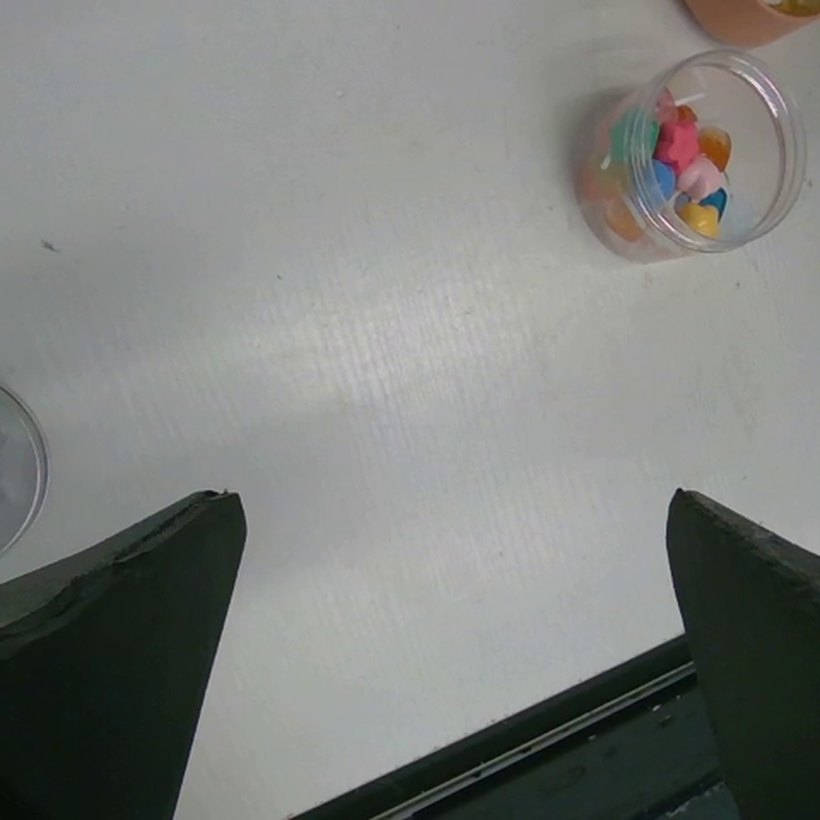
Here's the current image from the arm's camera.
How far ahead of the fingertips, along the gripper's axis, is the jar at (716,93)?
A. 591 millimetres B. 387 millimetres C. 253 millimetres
C. 253 millimetres
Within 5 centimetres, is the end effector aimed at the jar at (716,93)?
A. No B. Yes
A. No
